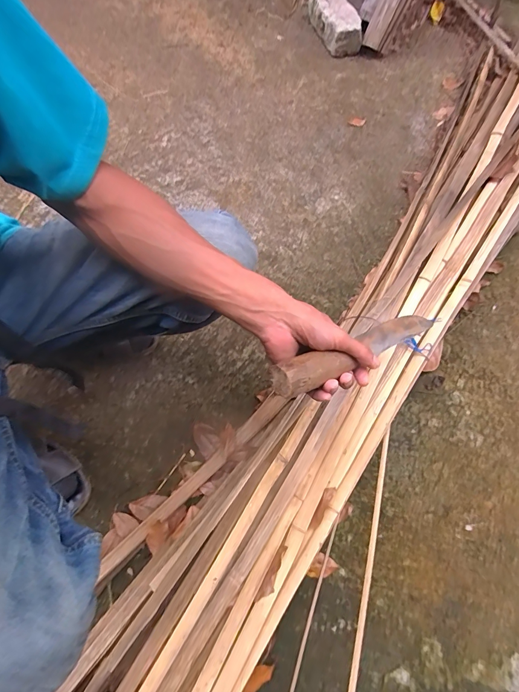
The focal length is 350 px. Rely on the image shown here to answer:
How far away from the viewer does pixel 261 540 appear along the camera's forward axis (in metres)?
0.53

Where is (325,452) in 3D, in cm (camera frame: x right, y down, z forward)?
(10.7, 17.2, 57.3)

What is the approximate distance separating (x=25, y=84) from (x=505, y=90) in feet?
3.69

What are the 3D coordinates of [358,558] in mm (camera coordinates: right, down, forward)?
(162, 348, 581)

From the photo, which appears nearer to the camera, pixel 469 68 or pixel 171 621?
pixel 171 621

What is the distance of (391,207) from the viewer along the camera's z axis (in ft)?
2.76

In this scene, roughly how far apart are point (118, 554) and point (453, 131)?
1183 millimetres

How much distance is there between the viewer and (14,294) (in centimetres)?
41.2

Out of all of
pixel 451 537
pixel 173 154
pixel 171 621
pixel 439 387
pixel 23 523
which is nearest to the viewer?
pixel 23 523

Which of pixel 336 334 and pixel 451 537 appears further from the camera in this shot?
pixel 451 537

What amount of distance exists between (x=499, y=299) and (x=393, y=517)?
0.50 meters

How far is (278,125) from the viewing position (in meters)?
0.93

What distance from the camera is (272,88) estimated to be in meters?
0.96

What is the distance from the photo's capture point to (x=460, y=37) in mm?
1017

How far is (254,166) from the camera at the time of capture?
34.46 inches

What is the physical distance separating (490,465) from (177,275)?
63.1cm

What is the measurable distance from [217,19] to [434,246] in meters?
0.96

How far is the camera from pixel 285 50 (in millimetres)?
1012

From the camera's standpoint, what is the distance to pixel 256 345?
28.10 inches

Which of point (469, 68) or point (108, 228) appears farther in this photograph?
point (469, 68)

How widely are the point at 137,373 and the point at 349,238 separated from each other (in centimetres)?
54.0

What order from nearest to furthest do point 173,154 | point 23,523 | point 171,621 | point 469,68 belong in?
1. point 23,523
2. point 171,621
3. point 173,154
4. point 469,68

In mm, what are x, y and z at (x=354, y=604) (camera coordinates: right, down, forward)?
(151, 410, 562)
